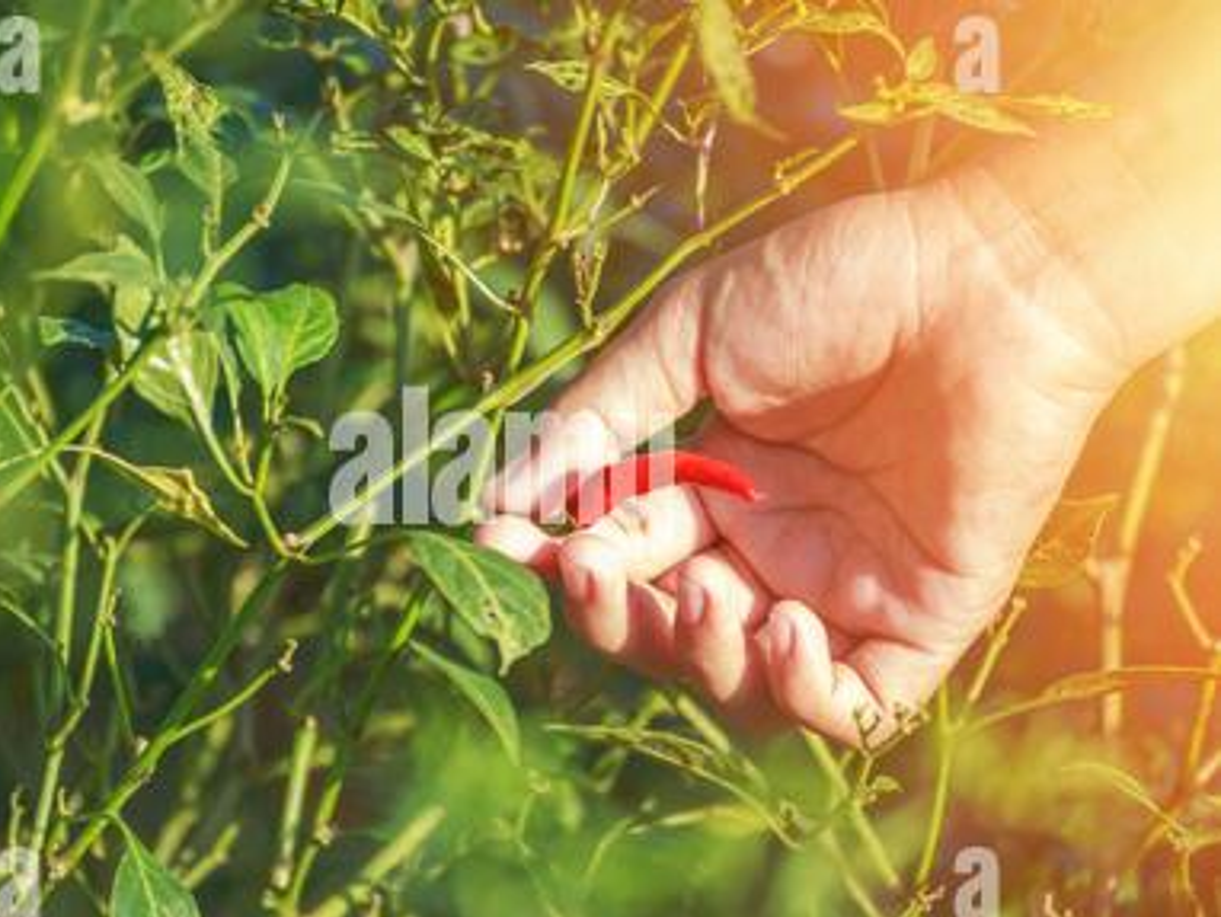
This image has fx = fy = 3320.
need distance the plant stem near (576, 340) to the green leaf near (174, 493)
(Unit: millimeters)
87 millimetres
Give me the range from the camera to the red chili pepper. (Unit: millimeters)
763 millimetres
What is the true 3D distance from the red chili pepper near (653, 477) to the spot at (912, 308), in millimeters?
73 millimetres
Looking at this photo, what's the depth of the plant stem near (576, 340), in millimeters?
671 millimetres
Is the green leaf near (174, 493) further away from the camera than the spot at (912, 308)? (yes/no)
No
